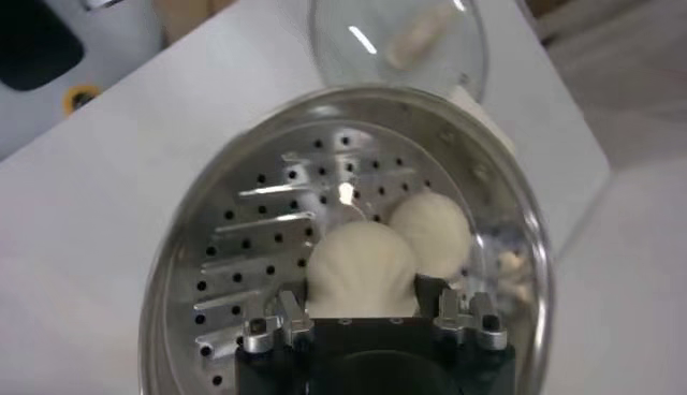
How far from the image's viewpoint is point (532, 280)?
299 mm

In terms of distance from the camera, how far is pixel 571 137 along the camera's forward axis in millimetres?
636

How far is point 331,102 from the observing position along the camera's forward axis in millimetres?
280

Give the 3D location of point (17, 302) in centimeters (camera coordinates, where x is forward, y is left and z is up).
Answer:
(32.2, 30.2, -9.0)

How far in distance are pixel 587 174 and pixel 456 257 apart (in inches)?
20.07

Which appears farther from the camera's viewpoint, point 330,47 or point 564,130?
point 564,130

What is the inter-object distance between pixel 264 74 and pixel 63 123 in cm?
20.9

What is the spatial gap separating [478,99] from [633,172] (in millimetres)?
333

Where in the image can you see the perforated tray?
(259, 247)

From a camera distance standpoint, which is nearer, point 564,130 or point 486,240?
point 486,240

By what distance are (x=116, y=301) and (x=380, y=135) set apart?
1.009 feet

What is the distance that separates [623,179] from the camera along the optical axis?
62.7 centimetres

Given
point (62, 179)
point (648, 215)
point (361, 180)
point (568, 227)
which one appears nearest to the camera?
point (361, 180)

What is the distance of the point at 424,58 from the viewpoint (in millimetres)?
511

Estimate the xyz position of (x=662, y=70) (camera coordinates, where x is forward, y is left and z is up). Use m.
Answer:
(0.738, -0.666, 0.281)

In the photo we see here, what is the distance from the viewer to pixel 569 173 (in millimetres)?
630

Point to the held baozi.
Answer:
[360,259]

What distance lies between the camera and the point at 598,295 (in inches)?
19.73

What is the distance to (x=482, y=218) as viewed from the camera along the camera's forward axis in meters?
0.322
